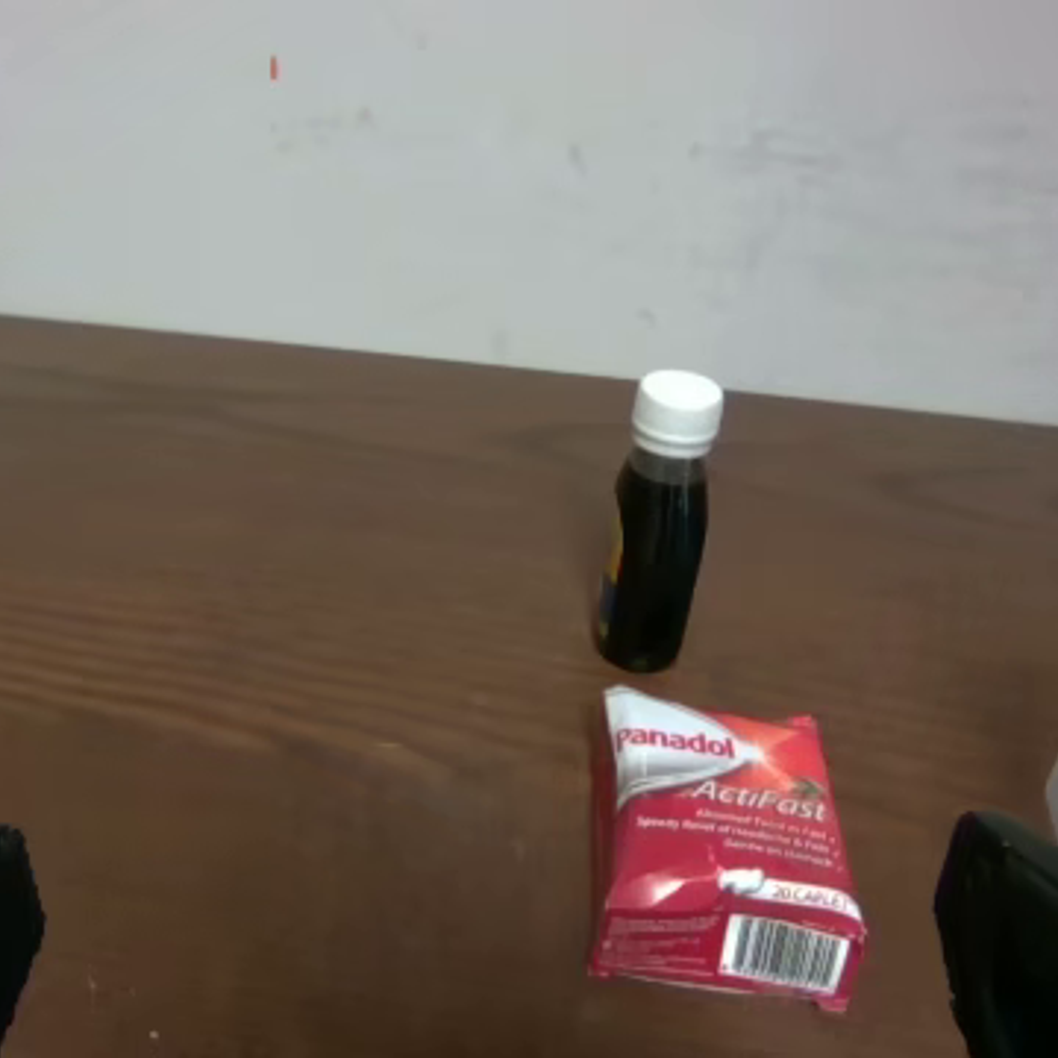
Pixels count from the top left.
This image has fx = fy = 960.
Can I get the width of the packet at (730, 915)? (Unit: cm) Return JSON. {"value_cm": 6.8}
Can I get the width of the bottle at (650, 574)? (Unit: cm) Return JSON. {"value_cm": 3.1}
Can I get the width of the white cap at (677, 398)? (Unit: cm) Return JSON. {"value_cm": 2.8}
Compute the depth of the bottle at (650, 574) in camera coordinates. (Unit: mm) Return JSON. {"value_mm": 346}
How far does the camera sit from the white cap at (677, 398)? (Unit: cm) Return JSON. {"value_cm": 31.9}
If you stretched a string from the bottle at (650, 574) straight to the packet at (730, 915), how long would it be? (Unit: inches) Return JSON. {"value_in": 5.1}
